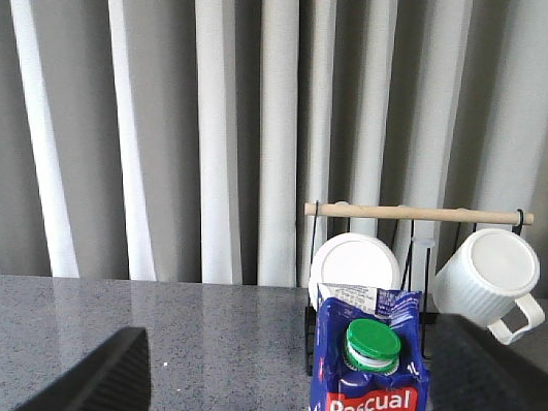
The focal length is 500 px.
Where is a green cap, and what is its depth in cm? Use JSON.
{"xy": [372, 345], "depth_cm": 26.6}
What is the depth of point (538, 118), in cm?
63.4
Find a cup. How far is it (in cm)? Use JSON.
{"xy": [489, 278], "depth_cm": 48.3}
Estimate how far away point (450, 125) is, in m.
0.616
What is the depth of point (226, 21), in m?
0.611
